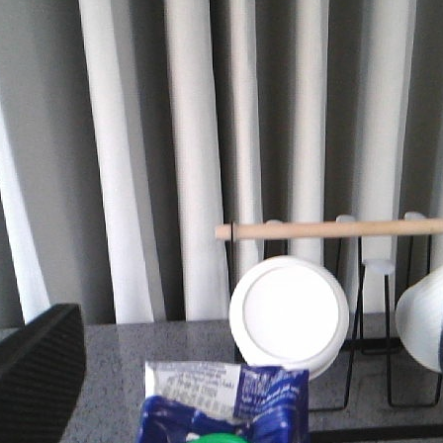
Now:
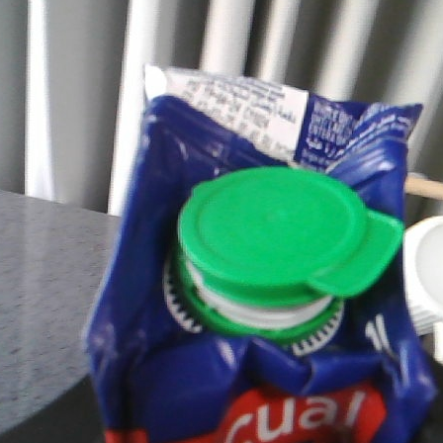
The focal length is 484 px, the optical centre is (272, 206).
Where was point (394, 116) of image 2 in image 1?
moved
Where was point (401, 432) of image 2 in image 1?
on the gripper
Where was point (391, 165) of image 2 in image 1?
moved
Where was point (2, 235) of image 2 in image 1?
hidden
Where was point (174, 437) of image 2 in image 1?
out of view
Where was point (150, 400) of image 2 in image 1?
out of view
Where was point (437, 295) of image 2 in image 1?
out of view
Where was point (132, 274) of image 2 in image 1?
on the gripper
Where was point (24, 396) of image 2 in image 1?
out of view
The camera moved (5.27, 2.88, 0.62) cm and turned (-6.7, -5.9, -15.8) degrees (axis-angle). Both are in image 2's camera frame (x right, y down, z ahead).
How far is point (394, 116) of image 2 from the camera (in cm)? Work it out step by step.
Match in image 1: it moved, so can't triangulate
Depth by eye ≈ 8.6 cm
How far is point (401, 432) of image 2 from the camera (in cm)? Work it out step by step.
Match in image 1: it moves with the camera, so can't triangulate
Depth by eye ≈ 6.9 cm
